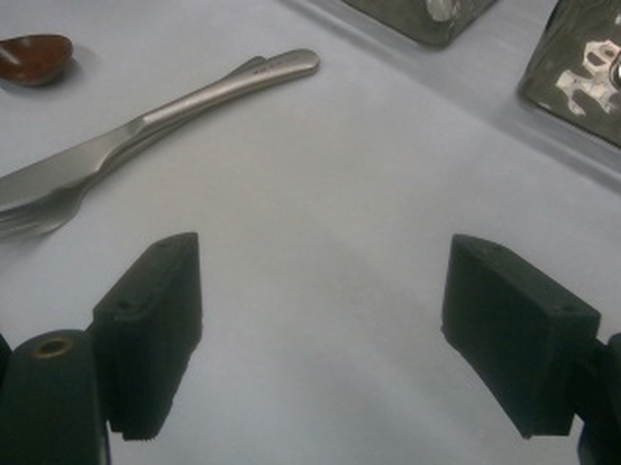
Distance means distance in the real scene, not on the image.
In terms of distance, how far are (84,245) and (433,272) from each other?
0.557ft

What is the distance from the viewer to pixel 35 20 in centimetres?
28.8

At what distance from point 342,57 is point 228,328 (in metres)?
0.168

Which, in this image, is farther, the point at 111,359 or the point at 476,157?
the point at 476,157

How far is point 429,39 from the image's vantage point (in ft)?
0.785

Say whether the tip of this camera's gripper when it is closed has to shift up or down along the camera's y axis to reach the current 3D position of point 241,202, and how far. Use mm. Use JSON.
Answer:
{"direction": "up", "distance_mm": 24}

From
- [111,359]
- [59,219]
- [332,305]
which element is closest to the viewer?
[111,359]

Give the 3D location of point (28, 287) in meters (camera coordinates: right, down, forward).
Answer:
(-0.139, 0.027, 0.198)

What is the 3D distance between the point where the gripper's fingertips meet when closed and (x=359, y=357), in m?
0.078

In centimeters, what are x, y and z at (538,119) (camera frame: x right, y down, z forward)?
(11.5, -5.7, 21.9)

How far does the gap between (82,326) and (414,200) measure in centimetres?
16.6

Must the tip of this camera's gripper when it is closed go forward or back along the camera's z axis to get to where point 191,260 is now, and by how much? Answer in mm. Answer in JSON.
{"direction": "back", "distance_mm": 20}

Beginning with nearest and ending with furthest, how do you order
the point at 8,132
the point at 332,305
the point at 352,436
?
the point at 352,436, the point at 332,305, the point at 8,132

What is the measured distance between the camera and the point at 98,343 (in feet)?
0.218

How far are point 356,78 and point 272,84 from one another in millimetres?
47

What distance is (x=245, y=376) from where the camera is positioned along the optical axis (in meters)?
0.174

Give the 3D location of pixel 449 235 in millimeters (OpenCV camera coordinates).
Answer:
(63, 1, 196)

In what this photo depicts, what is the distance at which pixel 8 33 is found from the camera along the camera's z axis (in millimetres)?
284

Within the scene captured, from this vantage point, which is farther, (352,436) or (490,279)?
(352,436)

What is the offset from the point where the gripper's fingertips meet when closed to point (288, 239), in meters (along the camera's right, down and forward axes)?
(-0.013, -0.005, 0.087)

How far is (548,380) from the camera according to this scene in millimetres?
72

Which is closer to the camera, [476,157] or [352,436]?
[352,436]

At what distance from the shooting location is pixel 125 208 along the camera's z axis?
214mm

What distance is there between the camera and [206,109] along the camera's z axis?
0.765 feet

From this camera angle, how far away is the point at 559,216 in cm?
19.6

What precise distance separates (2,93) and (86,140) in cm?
8.1

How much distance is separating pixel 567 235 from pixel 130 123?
22.0 centimetres
